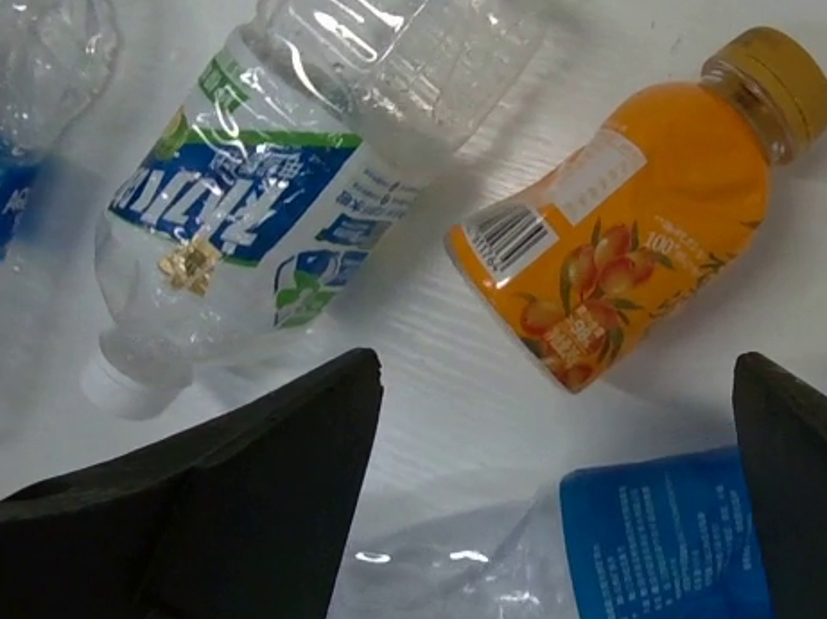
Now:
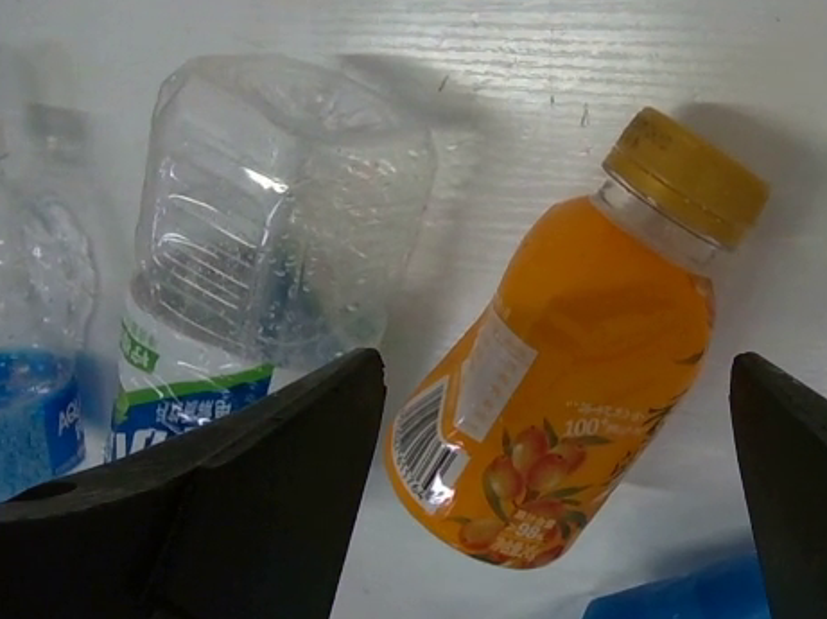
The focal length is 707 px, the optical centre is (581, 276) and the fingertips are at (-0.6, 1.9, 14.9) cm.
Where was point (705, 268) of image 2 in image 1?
[768, 167]
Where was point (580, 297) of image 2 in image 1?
[688, 134]
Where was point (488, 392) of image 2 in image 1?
[596, 182]
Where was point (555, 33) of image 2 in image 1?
out of view
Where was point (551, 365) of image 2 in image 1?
[651, 180]
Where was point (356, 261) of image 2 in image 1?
[453, 89]
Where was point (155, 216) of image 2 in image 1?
out of view
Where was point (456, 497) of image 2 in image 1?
[533, 273]
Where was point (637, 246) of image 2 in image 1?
[735, 116]
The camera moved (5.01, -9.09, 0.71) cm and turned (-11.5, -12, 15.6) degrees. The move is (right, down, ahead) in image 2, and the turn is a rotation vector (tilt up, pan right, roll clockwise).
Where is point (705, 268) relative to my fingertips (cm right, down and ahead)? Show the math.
Match in image 1: (768, 167)
Lens distortion: small
Without the rotation = (768, 167) rotated by (11.5, 12, -15.6) degrees = (891, -76)
Shift in y = -76 - 268 = -344 px
Pixels from centre = -76 - 276 = -352 px
Depth = (focal length · move down - pixels from centre · move ahead) / shift = (707 · (-9.09) - (-352) · 0.71) / (-344) = (-6426.63 - (-249.92)) / (-344) = -6176.71 / (-344) = 18.0 cm
Right of the camera = (x - centre x) · depth / focal length = (705 - 581) · 18.0 / 707 = 3.2 cm
Down from the camera = (y - centre y) · depth / focal length = (268 - 276) · 18.0 / 707 = -0.2 cm
From the fingertips = (right, down, depth) - fingertips = (3.2, -0.2, 18.0) - (-0.6, 1.9, 14.9) = (3.8, -2.1, 3.1) cm
If I closed now, would that point be between the fingertips? no
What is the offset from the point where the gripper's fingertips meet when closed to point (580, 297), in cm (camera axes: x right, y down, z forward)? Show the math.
Match in image 1: (688, 134)
Lens distortion: small
Without the rotation = (688, 134) rotated by (11.5, 12, -15.6) degrees = (789, -82)
Shift in y = -82 - 297 = -379 px
Pixels from centre = -82 - 276 = -358 px
Depth = (focal length · move down - pixels from centre · move ahead) / shift = (707 · (-9.09) - (-358) · 0.71) / (-379) = (-6426.63 - (-254.18)) / (-379) = -6172.45 / (-379) = 16.3 cm
Right of the camera = (x - centre x) · depth / focal length = (580 - 581) · 16.3 / 707 = 0.0 cm
Down from the camera = (y - centre y) · depth / focal length = (297 - 276) · 16.3 / 707 = 0.5 cm
From the fingertips = (right, down, depth) - fingertips = (0.0, 0.5, 16.3) - (-0.6, 1.9, 14.9) = (0.6, -1.4, 1.4) cm
If I closed now, would that point be between the fingertips? no
